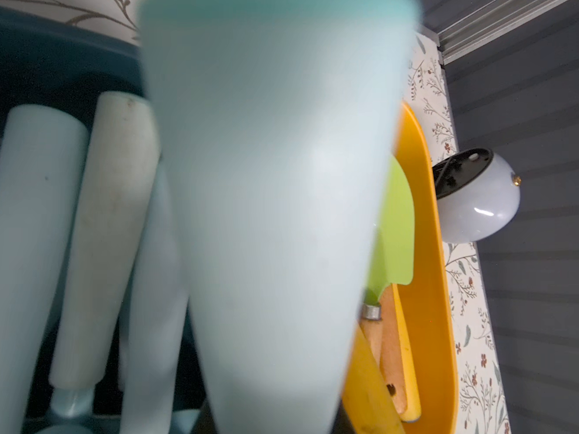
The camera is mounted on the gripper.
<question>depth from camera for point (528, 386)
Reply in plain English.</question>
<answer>It's about 19.1 in away.</answer>
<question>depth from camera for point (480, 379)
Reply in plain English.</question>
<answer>It's about 15.2 in away.</answer>
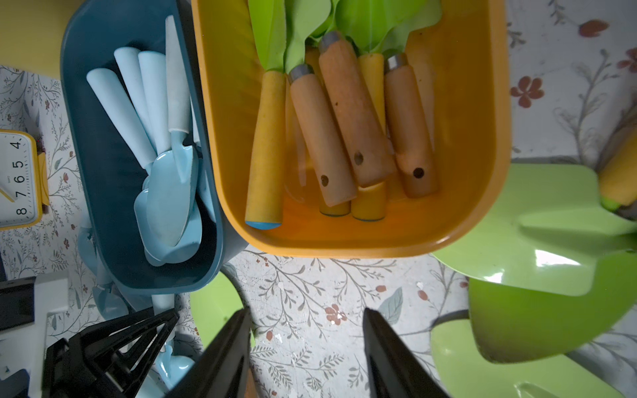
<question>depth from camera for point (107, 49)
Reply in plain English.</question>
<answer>It's about 8.8 in away.</answer>
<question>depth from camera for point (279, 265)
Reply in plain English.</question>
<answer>It's about 8.7 in away.</answer>
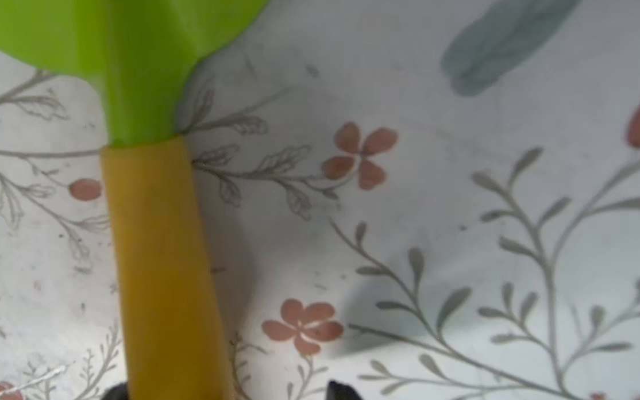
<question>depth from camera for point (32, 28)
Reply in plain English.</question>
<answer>It's about 2.5 in away.</answer>
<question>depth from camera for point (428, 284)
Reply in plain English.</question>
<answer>It's about 4.1 in away.</answer>
